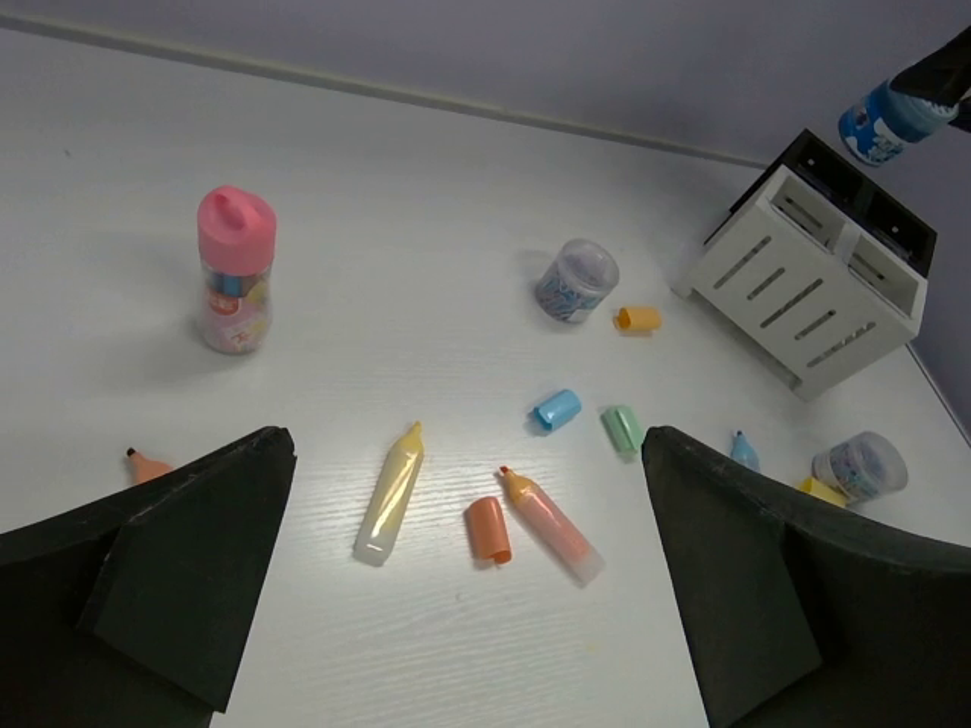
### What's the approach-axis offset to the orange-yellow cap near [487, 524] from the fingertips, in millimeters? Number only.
92

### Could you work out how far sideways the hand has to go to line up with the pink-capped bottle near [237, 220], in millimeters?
128 left

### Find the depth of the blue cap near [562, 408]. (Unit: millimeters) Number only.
479

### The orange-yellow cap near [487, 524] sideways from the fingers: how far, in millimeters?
5 right

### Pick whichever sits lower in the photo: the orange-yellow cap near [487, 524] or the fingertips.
the orange-yellow cap near [487, 524]

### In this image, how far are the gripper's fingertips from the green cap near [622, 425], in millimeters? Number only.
366

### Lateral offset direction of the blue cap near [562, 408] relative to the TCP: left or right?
right

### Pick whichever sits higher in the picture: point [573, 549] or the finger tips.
the finger tips

